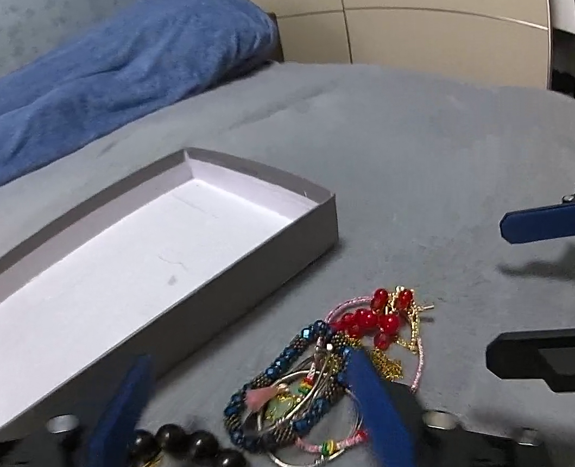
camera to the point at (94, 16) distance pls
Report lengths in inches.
roughly 48.6 inches

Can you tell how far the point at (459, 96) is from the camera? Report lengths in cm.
roughly 49.2 centimetres

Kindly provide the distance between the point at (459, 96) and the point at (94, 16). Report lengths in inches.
roughly 66.9 inches

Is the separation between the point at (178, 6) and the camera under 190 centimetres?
yes

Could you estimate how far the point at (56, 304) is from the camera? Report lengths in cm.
roughly 20.7 centimetres

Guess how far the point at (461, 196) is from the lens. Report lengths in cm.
roughly 25.3 centimetres

